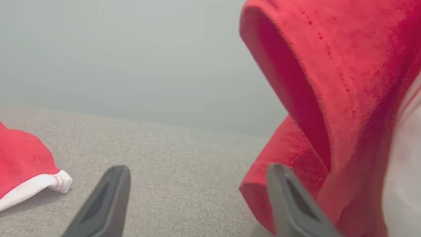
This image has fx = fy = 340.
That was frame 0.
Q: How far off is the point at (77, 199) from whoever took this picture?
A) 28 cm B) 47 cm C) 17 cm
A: A
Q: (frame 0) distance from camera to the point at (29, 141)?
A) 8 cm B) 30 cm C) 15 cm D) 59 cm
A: B
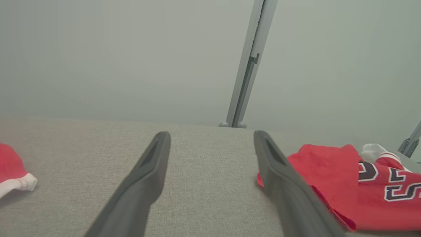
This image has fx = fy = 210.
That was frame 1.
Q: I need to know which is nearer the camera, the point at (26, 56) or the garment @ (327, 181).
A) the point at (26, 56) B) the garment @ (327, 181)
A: B
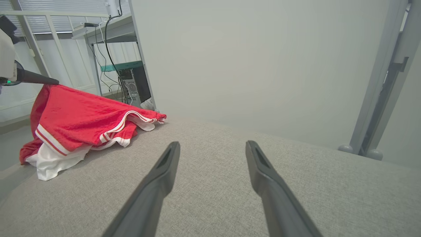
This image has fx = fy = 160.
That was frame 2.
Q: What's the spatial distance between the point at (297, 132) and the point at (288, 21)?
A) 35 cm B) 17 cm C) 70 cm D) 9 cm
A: A
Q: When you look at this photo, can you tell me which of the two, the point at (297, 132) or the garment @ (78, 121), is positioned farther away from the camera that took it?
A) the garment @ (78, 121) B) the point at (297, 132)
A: B
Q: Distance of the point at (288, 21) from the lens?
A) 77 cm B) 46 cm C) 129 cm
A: B
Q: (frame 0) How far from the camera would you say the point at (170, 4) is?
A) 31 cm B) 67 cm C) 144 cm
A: B
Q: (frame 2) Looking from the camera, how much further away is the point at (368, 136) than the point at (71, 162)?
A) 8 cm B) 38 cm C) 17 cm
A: C
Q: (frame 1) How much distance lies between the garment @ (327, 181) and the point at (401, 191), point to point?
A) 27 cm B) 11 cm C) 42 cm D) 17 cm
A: B
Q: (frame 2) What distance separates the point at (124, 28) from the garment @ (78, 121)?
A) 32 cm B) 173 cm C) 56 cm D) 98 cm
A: D
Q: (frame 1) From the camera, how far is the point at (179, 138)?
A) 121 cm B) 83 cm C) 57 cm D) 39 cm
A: D
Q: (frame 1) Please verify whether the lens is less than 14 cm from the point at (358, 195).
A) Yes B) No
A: B
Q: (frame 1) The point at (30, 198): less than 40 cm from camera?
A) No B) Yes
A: B
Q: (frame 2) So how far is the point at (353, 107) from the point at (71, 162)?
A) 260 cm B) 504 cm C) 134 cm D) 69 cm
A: D
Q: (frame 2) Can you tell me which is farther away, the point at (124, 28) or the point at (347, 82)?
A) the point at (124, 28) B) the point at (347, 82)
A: A
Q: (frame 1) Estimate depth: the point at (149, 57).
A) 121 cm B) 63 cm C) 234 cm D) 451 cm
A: B
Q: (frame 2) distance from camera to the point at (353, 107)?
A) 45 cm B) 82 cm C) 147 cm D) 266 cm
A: A
